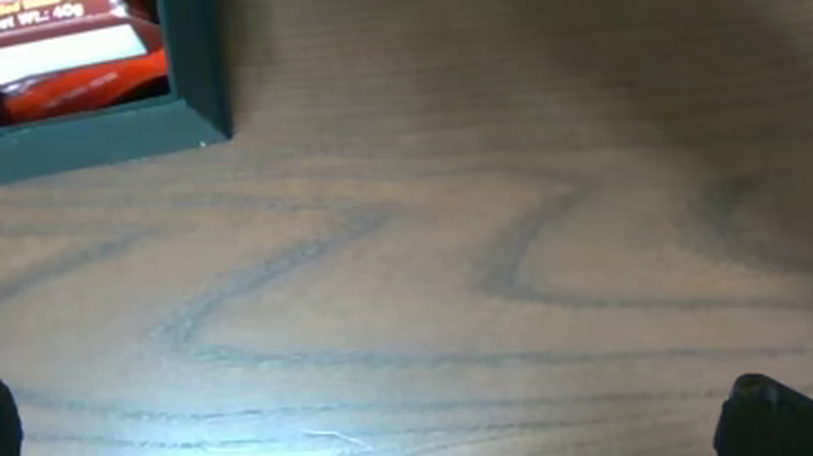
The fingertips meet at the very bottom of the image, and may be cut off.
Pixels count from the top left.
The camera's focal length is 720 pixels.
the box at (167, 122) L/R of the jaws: left
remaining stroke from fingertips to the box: 18 cm
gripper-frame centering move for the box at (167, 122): left 7 cm / down 2 cm
